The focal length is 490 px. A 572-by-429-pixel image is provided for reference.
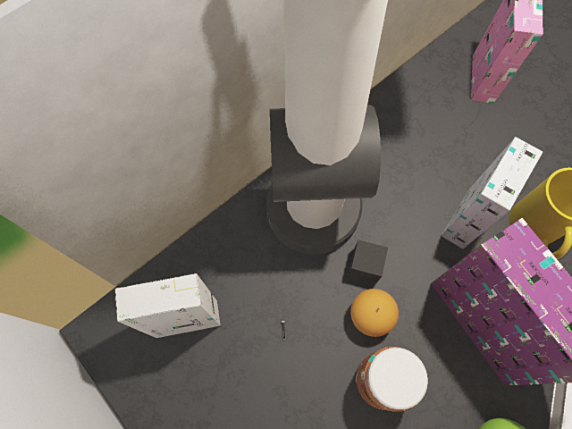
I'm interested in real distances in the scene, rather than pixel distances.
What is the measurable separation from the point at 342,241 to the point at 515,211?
0.873ft

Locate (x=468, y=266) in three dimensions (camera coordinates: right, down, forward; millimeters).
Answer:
(218, 62, 581)

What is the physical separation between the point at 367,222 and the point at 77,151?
1.881 feet

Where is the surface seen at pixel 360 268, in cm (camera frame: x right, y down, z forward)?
(10.4, 7.5, 67.9)

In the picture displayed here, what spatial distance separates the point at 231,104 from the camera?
1.192 metres

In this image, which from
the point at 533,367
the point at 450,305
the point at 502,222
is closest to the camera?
the point at 533,367

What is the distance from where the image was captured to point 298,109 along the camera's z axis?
0.465 meters

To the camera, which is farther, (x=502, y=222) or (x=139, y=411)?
(x=502, y=222)

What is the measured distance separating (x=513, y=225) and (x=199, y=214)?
1160mm

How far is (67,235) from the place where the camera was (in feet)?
3.704

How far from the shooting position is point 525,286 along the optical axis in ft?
1.680

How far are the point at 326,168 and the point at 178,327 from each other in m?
0.294

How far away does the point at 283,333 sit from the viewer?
2.257ft

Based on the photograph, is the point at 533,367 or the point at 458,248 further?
the point at 458,248

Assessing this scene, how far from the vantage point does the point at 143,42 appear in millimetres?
842

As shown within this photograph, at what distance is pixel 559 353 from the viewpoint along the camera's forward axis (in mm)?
502

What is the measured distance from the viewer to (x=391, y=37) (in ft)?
5.128
